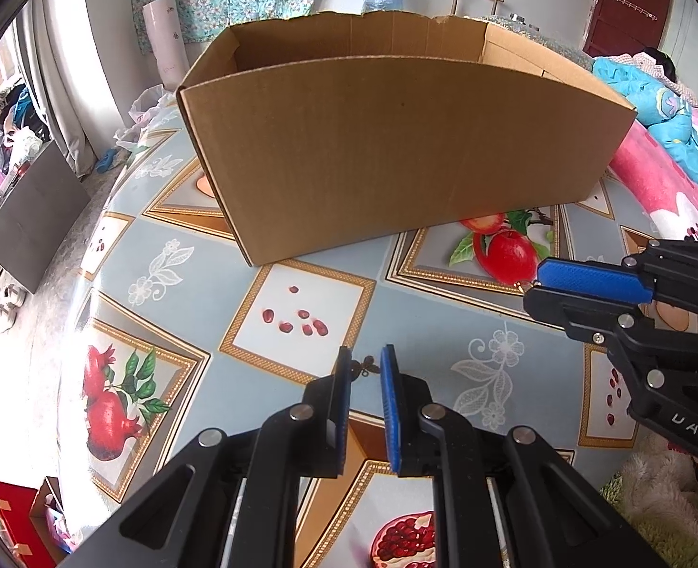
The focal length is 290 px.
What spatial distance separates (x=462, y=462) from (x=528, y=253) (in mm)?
156

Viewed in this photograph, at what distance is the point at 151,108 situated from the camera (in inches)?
40.41

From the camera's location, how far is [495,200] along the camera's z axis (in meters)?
0.166

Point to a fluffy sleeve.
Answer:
[656, 489]

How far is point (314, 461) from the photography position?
0.062 meters

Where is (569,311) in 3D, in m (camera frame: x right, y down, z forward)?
(0.093, 0.012, 0.098)

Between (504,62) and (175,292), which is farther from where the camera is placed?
(504,62)

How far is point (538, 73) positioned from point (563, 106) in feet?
0.501

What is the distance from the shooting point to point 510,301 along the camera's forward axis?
149mm

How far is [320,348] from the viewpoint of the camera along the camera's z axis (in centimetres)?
13.9

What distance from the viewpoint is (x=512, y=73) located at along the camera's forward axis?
0.087 meters

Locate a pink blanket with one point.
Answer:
(656, 175)

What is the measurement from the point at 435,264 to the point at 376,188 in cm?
5.7

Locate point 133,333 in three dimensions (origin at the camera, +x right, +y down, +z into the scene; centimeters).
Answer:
(-13.1, 2.9, 14.1)

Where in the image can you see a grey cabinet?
(32,218)

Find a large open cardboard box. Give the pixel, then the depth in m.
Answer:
(408, 157), 0.122 m

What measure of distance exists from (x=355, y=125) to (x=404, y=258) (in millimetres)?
84

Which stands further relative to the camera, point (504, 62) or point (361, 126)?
point (504, 62)

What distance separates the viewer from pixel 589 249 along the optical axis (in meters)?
0.169

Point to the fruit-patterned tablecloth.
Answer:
(170, 274)

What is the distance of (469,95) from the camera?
96mm

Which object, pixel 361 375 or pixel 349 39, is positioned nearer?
pixel 361 375
